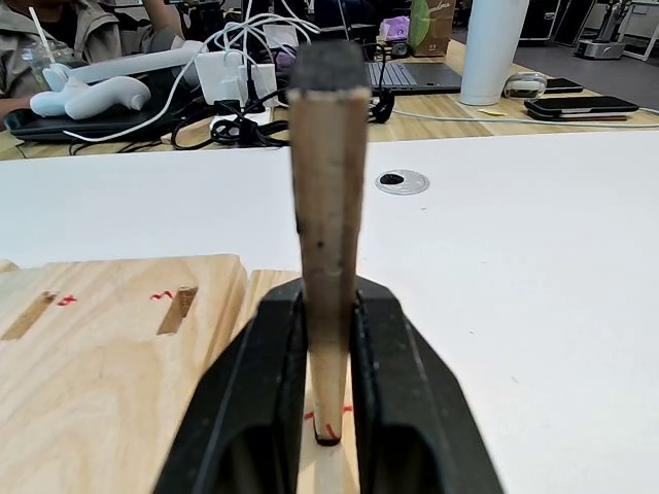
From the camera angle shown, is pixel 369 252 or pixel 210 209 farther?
pixel 210 209

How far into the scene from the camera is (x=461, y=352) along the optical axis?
17.8 centimetres

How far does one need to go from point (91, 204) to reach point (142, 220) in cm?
8.0

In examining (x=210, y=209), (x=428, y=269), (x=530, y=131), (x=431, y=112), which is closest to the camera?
(x=428, y=269)

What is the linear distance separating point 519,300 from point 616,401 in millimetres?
71

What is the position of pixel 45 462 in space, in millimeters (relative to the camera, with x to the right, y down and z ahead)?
(-112, 77, 120)

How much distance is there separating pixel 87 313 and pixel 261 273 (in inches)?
3.96

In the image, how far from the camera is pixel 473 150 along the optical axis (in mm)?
394

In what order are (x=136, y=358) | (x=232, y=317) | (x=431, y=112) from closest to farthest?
(x=136, y=358)
(x=232, y=317)
(x=431, y=112)

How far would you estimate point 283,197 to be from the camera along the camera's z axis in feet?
1.08

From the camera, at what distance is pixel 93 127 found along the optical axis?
1.646 ft

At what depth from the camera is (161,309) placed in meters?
0.18

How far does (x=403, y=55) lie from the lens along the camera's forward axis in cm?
107.0

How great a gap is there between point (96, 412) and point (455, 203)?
1.001ft

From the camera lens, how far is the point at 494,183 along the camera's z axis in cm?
32.8

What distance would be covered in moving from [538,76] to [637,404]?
65.0cm

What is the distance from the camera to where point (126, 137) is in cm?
50.1

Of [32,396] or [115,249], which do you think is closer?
[32,396]

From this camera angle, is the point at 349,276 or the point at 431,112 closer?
the point at 349,276

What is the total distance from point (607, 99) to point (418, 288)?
22.49 inches

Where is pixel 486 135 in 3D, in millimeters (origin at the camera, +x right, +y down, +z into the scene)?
(229, -191, 455)

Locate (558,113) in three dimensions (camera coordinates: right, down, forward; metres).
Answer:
(0.354, -0.236, 0.481)

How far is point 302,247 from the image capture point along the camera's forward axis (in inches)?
2.67
